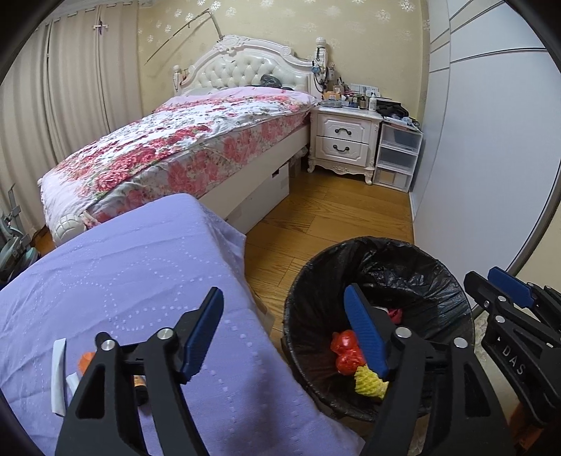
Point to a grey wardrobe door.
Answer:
(491,140)

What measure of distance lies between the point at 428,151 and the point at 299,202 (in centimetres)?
95.6

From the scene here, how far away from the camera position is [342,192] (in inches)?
59.64

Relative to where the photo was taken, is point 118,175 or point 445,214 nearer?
point 118,175

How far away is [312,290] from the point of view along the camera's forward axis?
29.3cm

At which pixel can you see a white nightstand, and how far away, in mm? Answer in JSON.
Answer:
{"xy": [345, 140], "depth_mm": 1448}

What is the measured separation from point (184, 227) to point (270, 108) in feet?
3.43

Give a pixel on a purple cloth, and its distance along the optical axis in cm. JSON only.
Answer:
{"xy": [140, 274], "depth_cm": 19.1}

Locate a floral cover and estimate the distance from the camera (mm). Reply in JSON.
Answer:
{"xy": [182, 140], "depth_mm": 613}

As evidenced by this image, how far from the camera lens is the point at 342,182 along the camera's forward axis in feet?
5.35

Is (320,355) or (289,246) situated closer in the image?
(320,355)

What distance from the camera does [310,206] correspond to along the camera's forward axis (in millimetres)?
1377

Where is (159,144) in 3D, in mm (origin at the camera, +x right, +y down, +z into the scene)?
(-401, -295, 568)

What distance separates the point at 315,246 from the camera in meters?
1.11

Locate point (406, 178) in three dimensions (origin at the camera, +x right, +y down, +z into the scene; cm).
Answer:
(97.9, -45.5, 146.5)

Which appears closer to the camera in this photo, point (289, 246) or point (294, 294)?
point (294, 294)

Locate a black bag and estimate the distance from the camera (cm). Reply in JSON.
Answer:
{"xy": [309, 288], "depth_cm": 28.8}

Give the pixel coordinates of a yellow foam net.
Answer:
(368, 382)

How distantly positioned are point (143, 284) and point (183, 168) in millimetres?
533

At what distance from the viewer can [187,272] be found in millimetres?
193

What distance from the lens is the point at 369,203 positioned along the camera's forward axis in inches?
55.43

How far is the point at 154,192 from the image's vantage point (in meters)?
0.53

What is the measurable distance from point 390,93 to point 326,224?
1.34 metres
